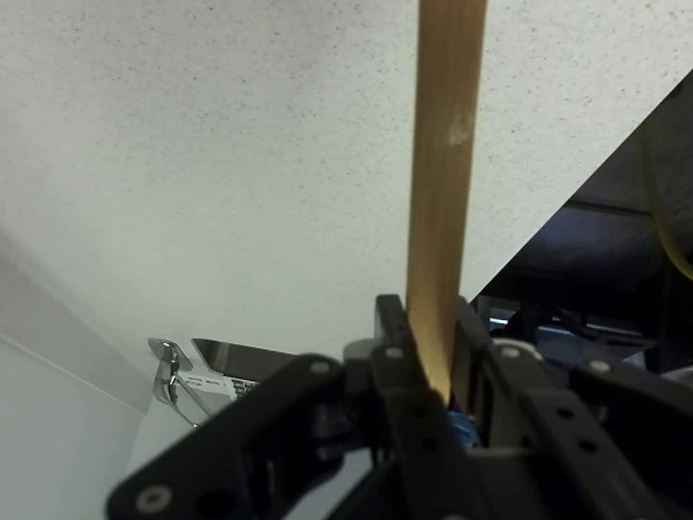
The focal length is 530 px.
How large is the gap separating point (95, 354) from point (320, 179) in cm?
79.4

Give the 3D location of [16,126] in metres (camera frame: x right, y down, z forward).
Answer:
(-0.265, -0.107, 0.413)

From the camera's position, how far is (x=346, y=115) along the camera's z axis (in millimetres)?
349

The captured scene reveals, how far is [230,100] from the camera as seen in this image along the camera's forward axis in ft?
1.154

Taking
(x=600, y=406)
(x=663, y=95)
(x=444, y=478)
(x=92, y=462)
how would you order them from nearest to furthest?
1. (x=444, y=478)
2. (x=600, y=406)
3. (x=663, y=95)
4. (x=92, y=462)

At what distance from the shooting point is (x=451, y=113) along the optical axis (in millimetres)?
121

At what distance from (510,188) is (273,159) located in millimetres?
177

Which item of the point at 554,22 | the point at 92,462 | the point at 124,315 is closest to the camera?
the point at 554,22

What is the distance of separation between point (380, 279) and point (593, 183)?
4.015 ft

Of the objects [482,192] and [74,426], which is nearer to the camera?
[482,192]

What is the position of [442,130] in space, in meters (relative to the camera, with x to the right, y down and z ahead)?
(0.022, -0.030, 0.123)

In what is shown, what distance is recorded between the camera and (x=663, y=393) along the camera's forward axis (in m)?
0.114

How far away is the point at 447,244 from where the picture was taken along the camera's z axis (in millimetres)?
137

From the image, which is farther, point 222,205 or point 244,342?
point 244,342

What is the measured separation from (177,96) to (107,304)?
559mm

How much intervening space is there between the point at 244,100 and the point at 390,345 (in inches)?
10.40

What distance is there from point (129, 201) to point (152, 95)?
0.171 metres

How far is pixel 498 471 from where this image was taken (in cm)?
9.3

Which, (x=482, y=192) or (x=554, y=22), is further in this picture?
(x=482, y=192)

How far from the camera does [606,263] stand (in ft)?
6.301

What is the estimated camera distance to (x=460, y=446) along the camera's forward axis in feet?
0.296

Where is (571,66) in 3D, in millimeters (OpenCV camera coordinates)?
(118, -102, 286)

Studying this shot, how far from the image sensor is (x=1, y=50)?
337 mm
